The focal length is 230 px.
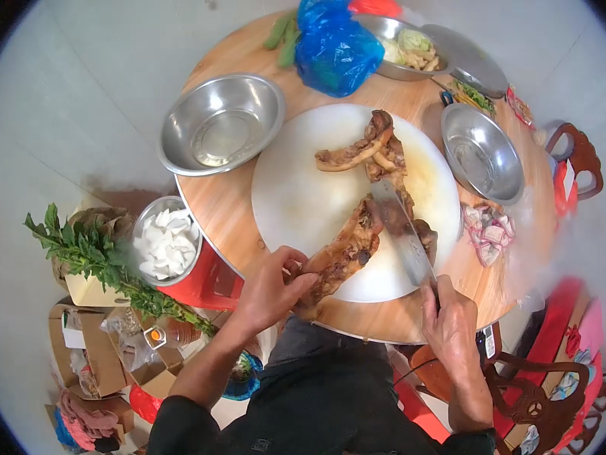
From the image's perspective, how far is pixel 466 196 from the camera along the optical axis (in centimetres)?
45.1

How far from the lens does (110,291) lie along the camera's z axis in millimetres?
688

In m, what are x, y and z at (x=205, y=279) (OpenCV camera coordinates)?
(-0.312, 0.164, 0.683)

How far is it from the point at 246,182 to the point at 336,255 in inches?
9.21

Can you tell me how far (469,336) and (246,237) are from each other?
0.408 m

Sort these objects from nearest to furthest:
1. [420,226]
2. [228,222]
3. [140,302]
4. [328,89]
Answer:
[420,226]
[228,222]
[328,89]
[140,302]

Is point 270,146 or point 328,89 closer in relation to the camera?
point 270,146

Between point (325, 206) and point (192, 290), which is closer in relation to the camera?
point (325, 206)

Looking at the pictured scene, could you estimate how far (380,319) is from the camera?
391 mm

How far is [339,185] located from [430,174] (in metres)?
0.209

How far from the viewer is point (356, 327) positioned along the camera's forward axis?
392 millimetres

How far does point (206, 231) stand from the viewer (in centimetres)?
43.2

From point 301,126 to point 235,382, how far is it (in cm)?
96.9

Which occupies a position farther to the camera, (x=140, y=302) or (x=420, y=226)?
(x=140, y=302)

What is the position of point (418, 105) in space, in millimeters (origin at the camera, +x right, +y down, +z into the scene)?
(315, -339, 521)

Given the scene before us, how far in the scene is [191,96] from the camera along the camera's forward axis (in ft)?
1.371

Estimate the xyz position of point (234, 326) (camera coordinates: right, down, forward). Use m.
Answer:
(-0.091, 0.131, 0.281)

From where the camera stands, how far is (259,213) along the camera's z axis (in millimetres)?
411

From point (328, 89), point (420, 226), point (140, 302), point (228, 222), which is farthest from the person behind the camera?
point (140, 302)

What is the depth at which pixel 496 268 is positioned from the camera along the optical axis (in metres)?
0.402

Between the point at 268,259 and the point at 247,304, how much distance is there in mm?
69

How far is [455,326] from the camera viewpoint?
232mm

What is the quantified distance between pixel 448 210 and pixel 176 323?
105.6 centimetres
